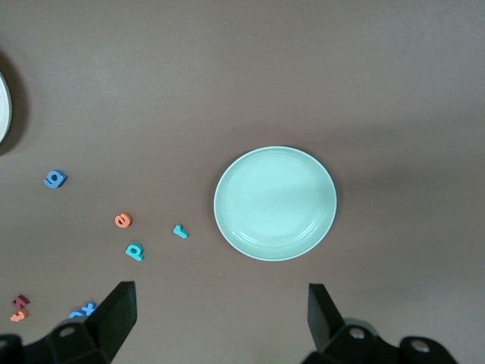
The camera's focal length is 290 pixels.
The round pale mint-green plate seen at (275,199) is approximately 198 mm in width.
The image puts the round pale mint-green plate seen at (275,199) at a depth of 495 mm.
